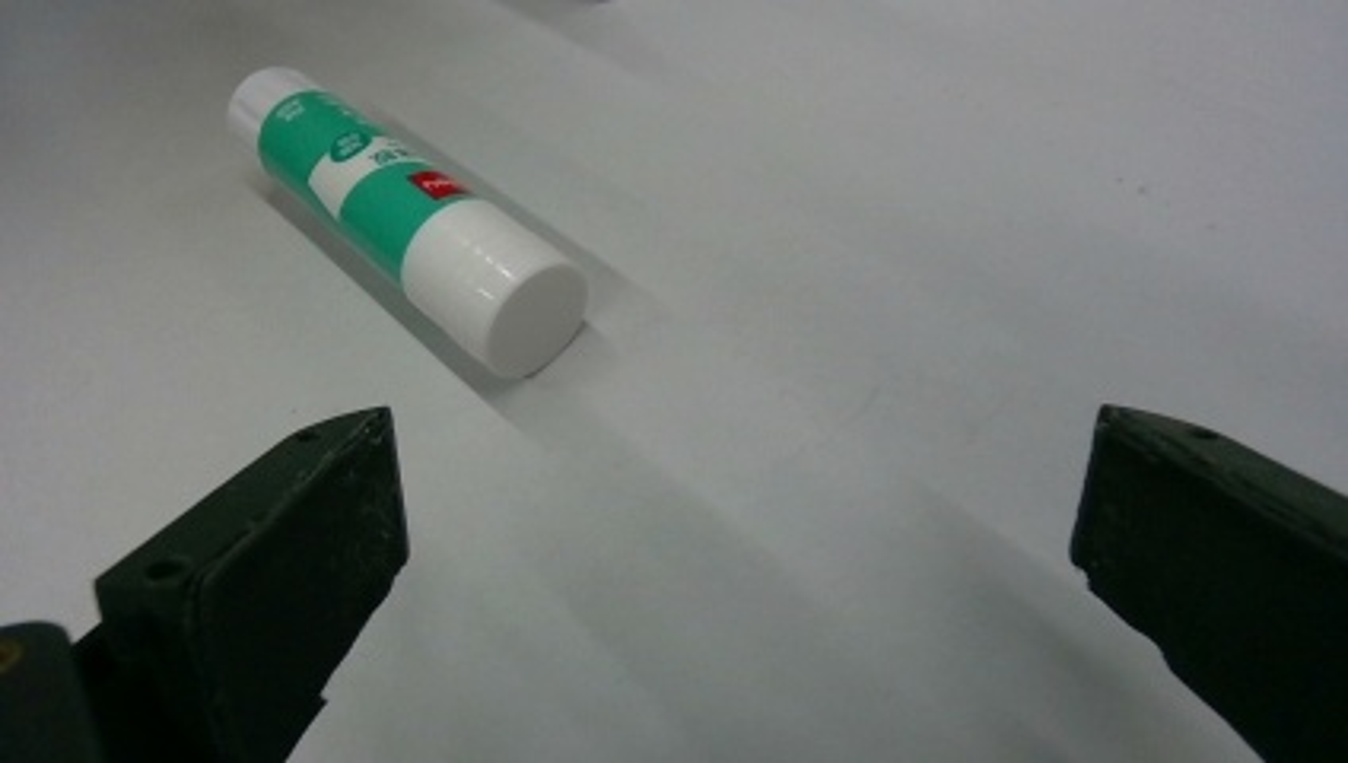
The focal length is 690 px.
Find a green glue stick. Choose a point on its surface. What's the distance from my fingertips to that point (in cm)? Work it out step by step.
Where the fingertips would meet: pixel (727, 421), depth ≈ 11.2 cm
Green glue stick: pixel (484, 278), depth ≈ 12.3 cm
Forward = object depth - fingertip depth = 12.3 - 11.2 = 1.1 cm
Right of the fingertips ≈ -4.2 cm
Down from the fingertips ≈ -2.5 cm
Total distance = √(forward² + right² + down²) = √(1.1² + (-4.2)² + (-2.5)²) = 5.0 cm
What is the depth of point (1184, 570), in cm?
6.9
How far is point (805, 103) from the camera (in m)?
0.17
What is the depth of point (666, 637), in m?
0.11
